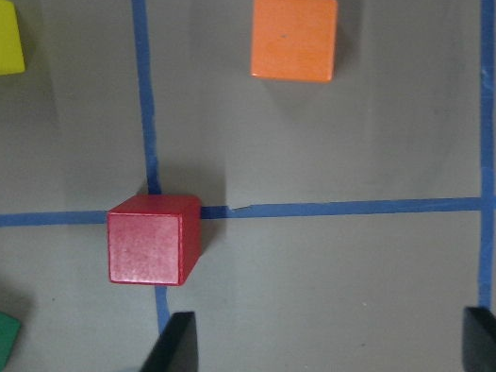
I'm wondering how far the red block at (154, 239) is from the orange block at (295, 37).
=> Approximately 0.154 m.
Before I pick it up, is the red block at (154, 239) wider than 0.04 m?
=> Yes.
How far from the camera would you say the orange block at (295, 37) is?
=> 0.259 m or so.
